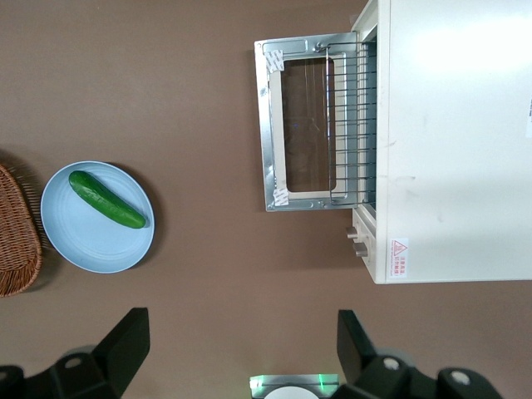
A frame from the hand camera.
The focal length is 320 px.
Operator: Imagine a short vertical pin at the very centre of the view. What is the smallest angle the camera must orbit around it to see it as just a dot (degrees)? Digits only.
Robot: 14
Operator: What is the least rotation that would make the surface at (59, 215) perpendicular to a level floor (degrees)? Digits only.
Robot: 64
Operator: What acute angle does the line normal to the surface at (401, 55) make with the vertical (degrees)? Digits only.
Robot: 3
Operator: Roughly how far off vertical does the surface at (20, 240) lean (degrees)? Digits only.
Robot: 84
